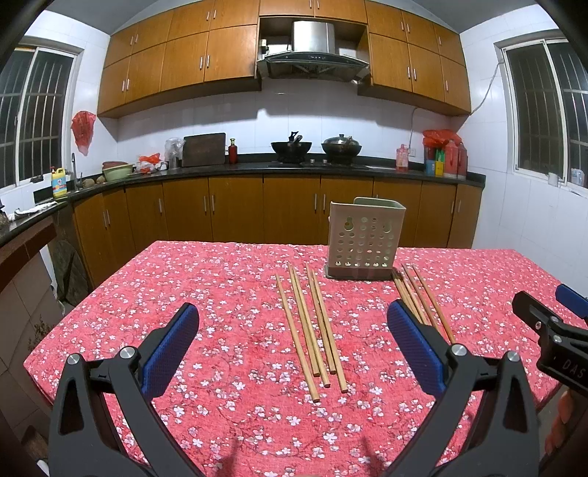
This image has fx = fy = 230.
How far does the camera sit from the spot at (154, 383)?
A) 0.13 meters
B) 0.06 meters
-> B)
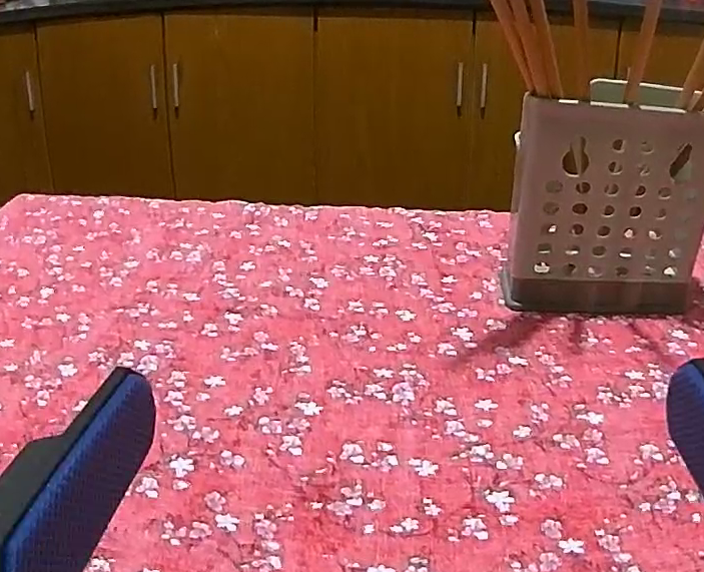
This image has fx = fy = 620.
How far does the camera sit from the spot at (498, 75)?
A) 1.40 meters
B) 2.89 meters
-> A)
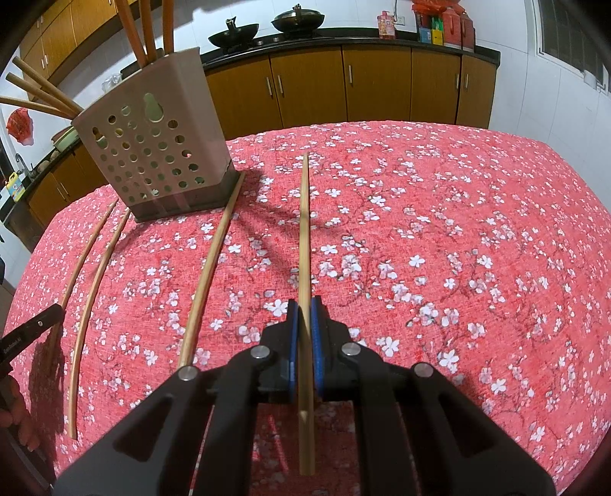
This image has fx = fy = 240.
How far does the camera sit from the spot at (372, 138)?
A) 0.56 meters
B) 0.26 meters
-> B)
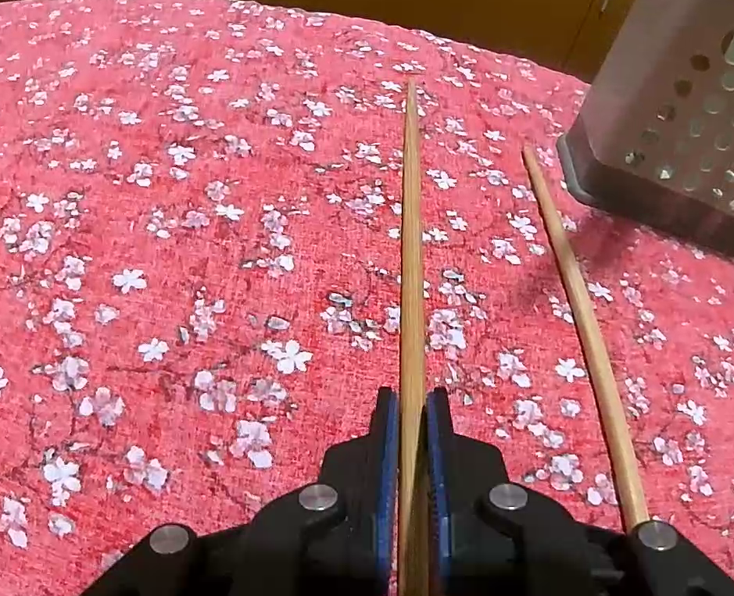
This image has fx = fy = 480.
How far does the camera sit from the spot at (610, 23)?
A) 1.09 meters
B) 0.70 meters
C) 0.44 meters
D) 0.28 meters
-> A)
